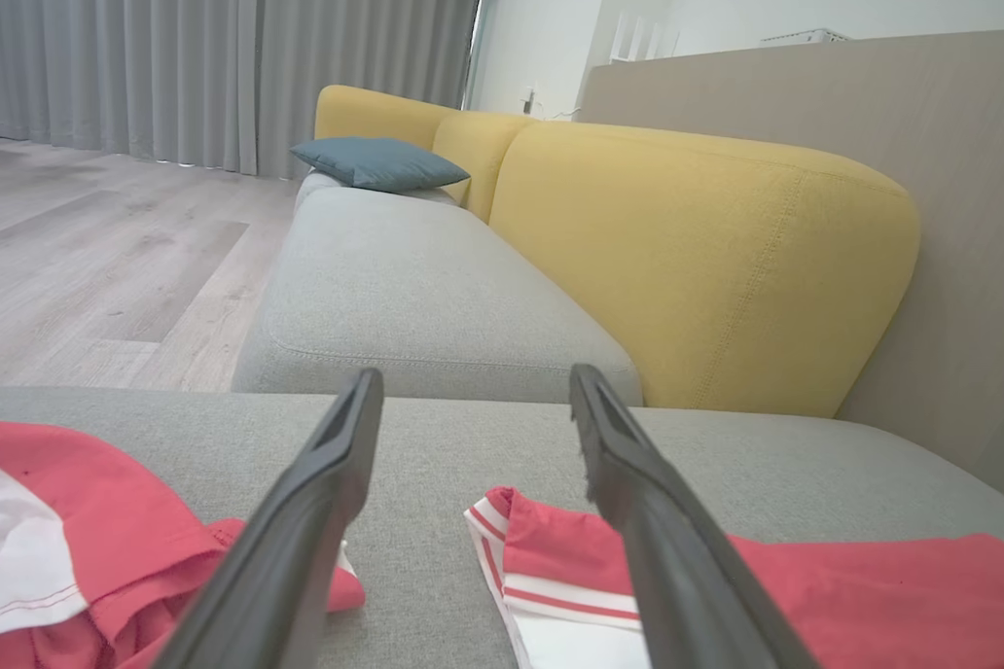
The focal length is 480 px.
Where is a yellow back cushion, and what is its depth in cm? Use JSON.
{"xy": [726, 244], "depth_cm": 63.9}
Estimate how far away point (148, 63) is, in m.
2.91
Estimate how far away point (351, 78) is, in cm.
324.9
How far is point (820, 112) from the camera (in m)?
0.86
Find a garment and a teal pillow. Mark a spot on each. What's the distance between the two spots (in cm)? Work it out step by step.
Garment: pixel (33, 555), depth ≈ 19.9 cm
Teal pillow: pixel (376, 164), depth ≈ 156.7 cm
Gap across the image ≈ 68.6 cm
Depth gap = 156.7 - 19.9 = 136.8 cm
Total distance = sqrt(gap across the image^2 + depth gap^2) = sqrt(68.6^2 + 136.8^2) = 153.0 cm
